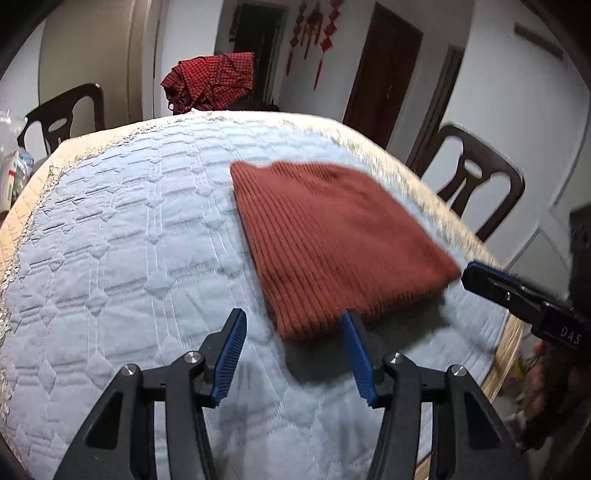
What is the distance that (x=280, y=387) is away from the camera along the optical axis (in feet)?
0.40

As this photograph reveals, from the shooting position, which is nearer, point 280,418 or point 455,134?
point 280,418

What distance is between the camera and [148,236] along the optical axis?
0.18m

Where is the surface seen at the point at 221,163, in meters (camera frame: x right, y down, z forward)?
(-0.103, -0.130, 0.299)

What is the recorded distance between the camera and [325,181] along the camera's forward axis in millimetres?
245

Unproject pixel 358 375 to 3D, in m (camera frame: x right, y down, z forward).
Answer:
(0.027, 0.050, 0.081)

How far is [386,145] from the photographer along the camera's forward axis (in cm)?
272.3

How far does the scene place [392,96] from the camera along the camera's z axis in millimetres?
2187

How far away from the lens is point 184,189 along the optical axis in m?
0.24

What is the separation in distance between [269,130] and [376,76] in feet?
8.19

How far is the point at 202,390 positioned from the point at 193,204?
20.6cm

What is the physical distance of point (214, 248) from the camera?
0.19 m

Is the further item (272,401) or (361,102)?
(361,102)

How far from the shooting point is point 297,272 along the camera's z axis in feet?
0.46

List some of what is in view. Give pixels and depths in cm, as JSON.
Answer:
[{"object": "blue quilted table cover", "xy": [110, 259], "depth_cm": 15.8}, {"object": "rust-red knit sweater", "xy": [332, 236], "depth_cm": 16.5}, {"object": "red checked cloth", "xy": [212, 81], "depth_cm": 81.6}]

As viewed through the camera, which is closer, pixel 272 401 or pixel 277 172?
pixel 272 401

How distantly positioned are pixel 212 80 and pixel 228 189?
3.251 feet

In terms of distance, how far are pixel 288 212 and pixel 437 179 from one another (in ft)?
2.59
